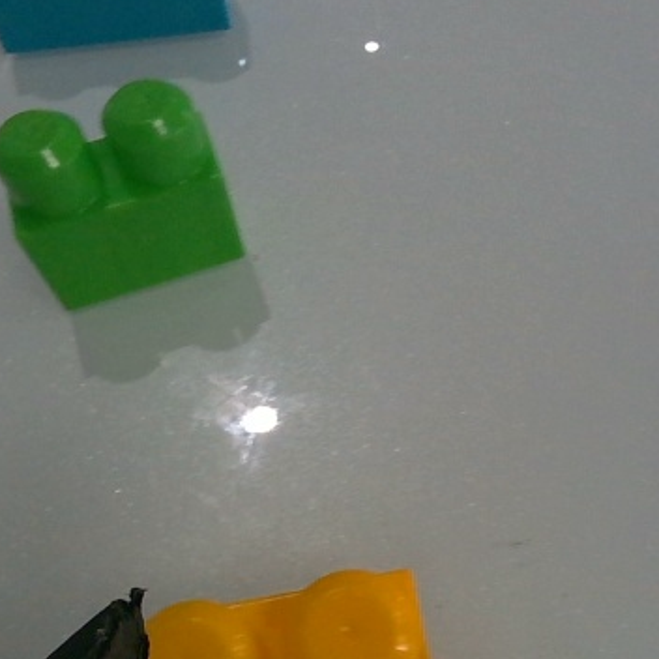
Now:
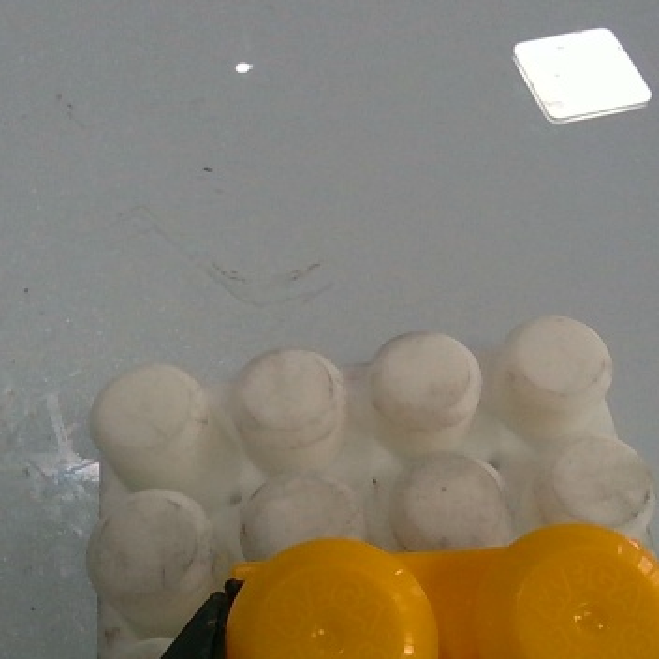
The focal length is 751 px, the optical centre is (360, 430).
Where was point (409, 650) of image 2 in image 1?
moved
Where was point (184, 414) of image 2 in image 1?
out of view
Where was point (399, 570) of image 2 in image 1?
moved
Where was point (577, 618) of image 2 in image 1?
moved
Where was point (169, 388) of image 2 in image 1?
out of view
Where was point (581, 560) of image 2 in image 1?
moved
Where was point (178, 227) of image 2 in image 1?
out of view
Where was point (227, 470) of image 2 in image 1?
out of view
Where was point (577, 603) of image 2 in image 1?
moved
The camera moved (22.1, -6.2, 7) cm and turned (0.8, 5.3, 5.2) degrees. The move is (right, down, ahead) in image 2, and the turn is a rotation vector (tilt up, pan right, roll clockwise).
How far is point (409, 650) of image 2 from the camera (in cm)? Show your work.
Same point in image 1: it moved, so can't triangulate
Depth by eye ≈ 8.3 cm
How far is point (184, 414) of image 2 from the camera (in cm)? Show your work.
Same point in image 1: out of view, so can't triangulate
Depth by eye ≈ 16.8 cm
